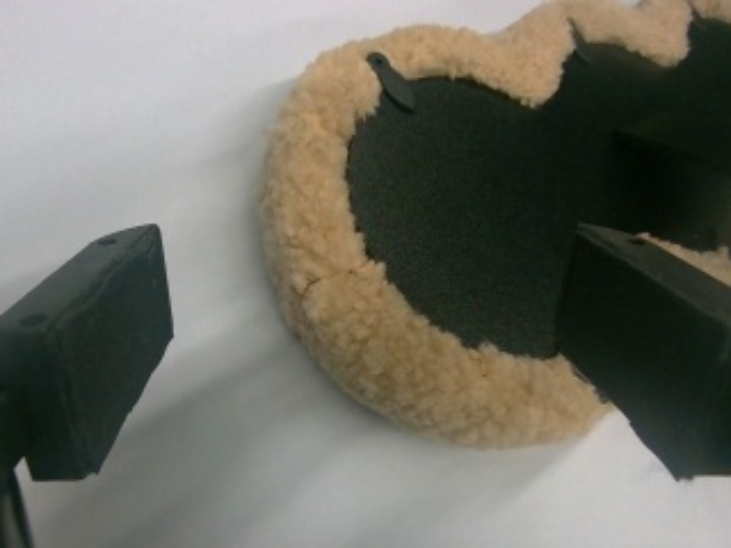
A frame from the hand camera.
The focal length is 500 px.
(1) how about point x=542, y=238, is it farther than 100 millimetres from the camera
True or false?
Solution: true
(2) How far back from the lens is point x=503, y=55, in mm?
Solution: 168 millimetres
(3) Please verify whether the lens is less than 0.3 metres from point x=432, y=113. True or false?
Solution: true
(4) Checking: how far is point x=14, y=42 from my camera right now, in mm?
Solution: 133 millimetres
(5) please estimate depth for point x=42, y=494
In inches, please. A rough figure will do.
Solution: 4 inches
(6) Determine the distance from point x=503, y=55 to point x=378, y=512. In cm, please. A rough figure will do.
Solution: 15 centimetres
